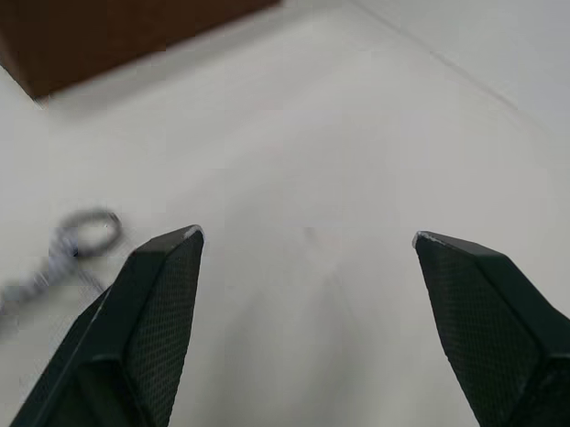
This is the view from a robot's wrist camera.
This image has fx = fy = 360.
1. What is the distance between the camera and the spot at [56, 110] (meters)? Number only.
0.169
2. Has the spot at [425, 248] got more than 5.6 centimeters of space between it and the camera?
yes
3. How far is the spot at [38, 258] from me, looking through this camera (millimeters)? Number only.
128
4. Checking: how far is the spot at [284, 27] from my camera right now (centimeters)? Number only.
23.7
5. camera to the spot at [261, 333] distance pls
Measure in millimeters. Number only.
130
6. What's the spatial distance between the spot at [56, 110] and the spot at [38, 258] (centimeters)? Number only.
8.0
